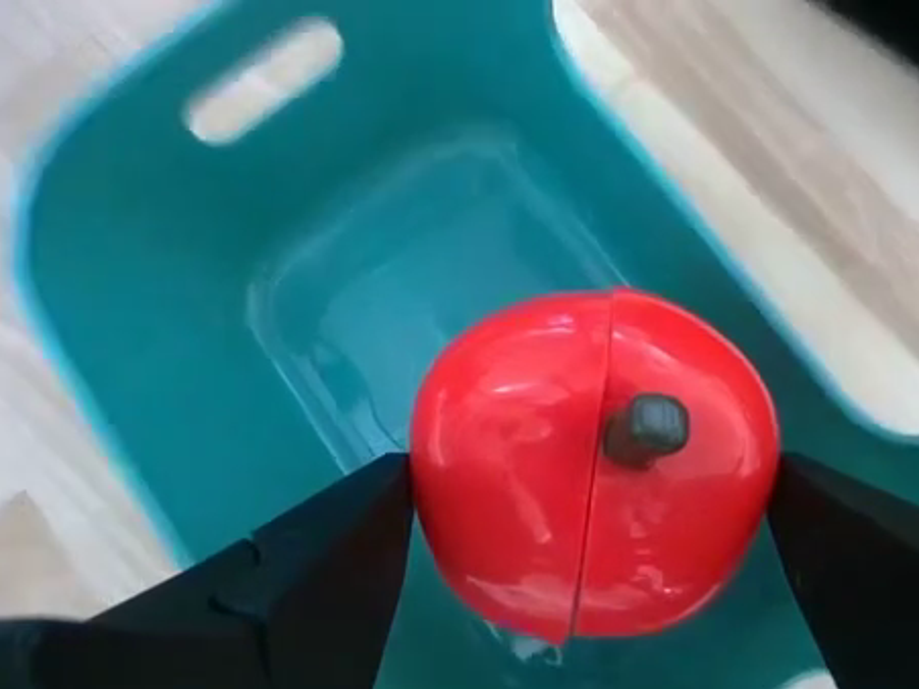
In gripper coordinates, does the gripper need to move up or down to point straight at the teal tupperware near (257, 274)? Up.
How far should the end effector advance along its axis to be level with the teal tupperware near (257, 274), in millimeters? 62mm.
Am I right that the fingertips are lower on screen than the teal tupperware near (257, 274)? Yes.
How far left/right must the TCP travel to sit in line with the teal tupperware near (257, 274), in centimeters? Left 7.9cm.
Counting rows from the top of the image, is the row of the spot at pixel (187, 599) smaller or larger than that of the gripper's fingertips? Larger.
